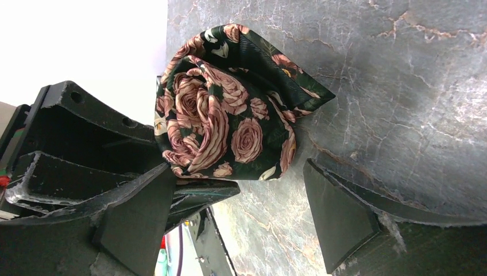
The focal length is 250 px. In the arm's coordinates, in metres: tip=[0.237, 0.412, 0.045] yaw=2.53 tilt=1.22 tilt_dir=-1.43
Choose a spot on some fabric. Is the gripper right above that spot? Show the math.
Fabric: at (235, 92)
Spot straight below the gripper: (239, 166)
Gap right in the image ≈ 0.017 m
Gap up in the image ≈ 0.044 m
Image right, in the arm's axes = (cos(yaw), sin(yaw)) = (cos(2.53), sin(2.53)) = (-0.819, 0.574)
Image up, in the arm's axes = (-sin(yaw), cos(yaw)) = (-0.574, -0.819)
Move = gap right × image right + gap up × image up = 0.017 × (-0.819, 0.574) + 0.044 × (-0.574, -0.819) = (-0.039, -0.026) m
Goal = tip + move = (0.237, 0.412) + (-0.039, -0.026) = (0.198, 0.386) m
Distance to move = √((-0.039)² + (-0.026)²) = 0.047 m
Lined up (within 0.02 m)? 0.047 ≥ 0.02, so no
